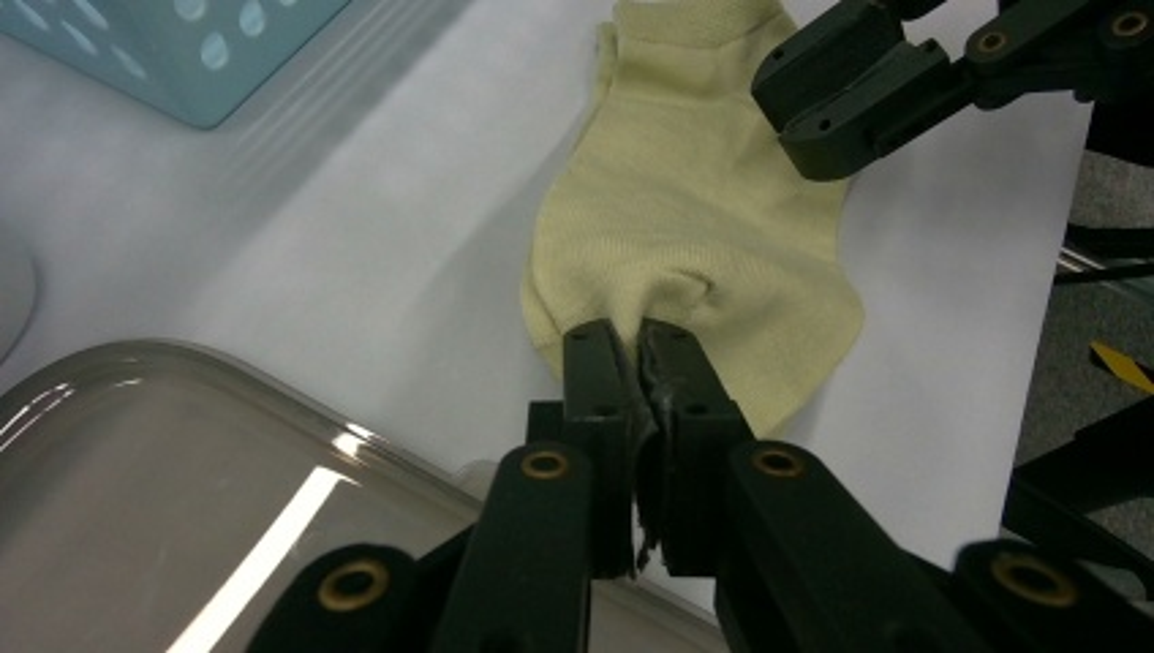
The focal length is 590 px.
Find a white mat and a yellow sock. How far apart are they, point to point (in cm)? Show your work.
White mat: pixel (338, 257), depth ≈ 16.1 cm
Yellow sock: pixel (695, 205), depth ≈ 16.7 cm
Gap across the image ≈ 10.0 cm
Depth gap = 16.7 - 16.1 = 0.6 cm
Distance = sqrt(gap across the image^2 + depth gap^2) = sqrt(10.0^2 + 0.6^2) = 10.0 cm
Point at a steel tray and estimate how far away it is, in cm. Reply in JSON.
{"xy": [164, 450], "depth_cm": 13.5}
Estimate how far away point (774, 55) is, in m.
0.16
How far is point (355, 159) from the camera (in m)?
0.17
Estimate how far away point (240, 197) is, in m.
0.16
